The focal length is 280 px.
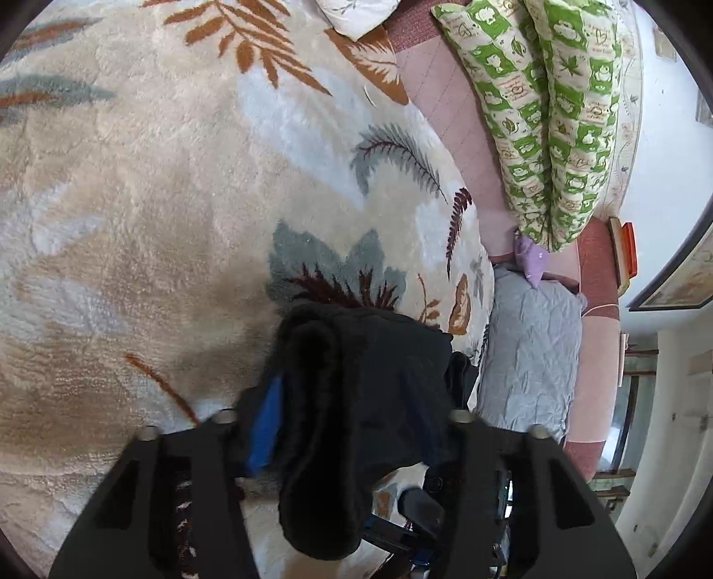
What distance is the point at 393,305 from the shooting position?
235mm

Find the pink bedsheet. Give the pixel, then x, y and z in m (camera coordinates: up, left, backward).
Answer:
(450,120), at (0.252, -0.144, -0.340)

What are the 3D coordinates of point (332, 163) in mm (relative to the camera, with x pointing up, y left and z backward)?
(81, 15, -163)

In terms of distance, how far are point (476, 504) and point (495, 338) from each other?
761mm

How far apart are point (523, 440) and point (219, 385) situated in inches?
4.50

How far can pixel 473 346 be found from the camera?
563mm

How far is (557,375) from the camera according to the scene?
649 mm

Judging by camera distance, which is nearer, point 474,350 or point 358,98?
point 358,98

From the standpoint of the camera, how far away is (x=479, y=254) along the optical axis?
0.615 metres

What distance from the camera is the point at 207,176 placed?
9.2 cm

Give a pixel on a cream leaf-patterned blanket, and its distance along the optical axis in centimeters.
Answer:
(155, 200), 7.4 centimeters

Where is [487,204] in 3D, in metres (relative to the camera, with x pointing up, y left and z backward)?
(0.178, -0.277, -0.516)

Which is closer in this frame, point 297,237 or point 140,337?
point 140,337

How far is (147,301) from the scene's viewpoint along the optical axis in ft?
0.239

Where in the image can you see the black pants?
(365, 383)

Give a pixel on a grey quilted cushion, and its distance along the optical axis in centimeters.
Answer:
(526,351), 66.6 centimeters

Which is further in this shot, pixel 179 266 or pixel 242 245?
pixel 242 245

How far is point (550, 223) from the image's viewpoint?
0.426m

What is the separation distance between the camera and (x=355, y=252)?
18.7 centimetres

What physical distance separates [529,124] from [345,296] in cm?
33.5

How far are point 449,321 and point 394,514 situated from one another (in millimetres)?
283
